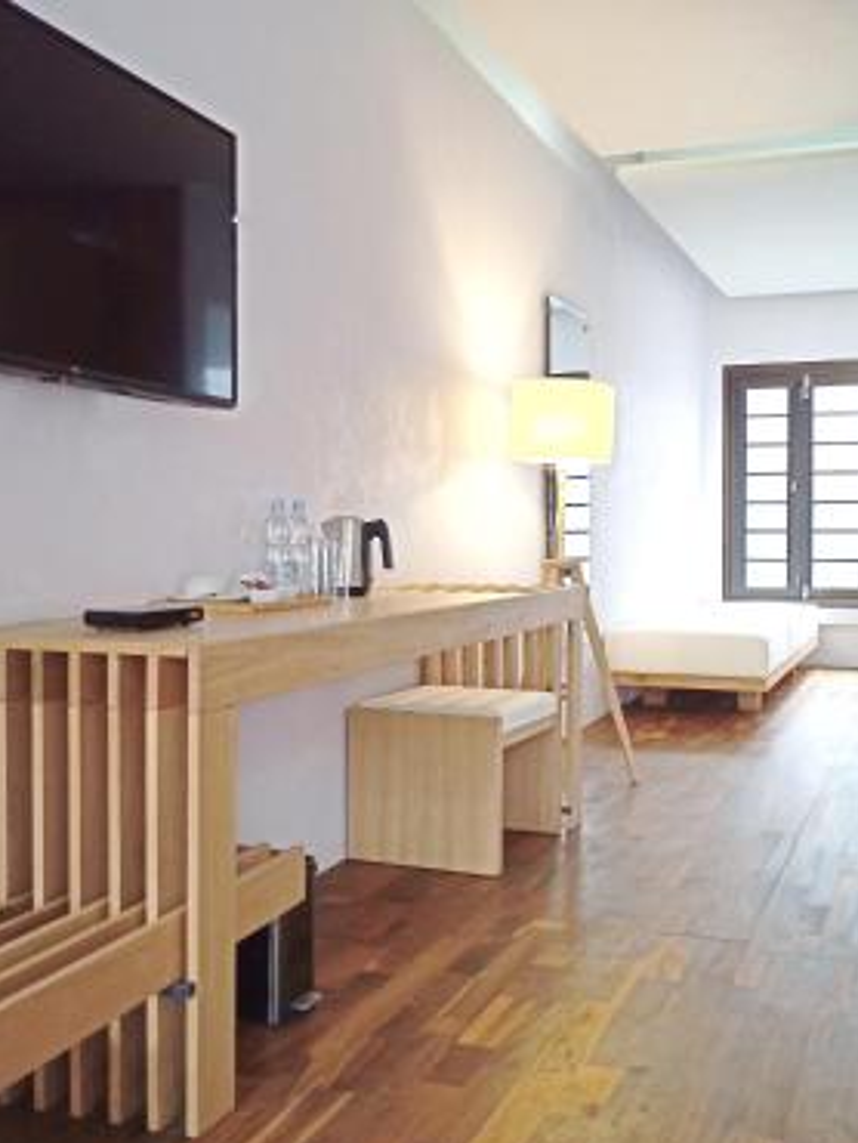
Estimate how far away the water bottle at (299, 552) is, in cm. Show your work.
Endpoints: (298, 499), (302, 593)
True size ≈ 22.3 cm
Size in the image = √((302 - 298)² + (593 - 499)²) = 94 px
Focal length ≈ 1120 px
Depth = focal length × true size / size in the image = 1120 × 22.3 / 94 = 265.7 cm
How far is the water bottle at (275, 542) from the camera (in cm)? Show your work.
Endpoints: (276, 498), (275, 587)
True size ≈ 21.2 cm
Size in the image = √((276 - 275)² + (587 - 498)²) = 89 px
Depth = focal length × true size / size in the image = 1120 × 21.2 / 89 = 266.8 cm
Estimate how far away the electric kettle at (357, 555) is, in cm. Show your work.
Endpoints: (354, 515), (354, 597)
True size ≈ 20.4 cm
Size in the image = 597 - 515 = 82 px
Depth = focal length × true size / size in the image = 1120 × 20.4 / 82 = 278.6 cm
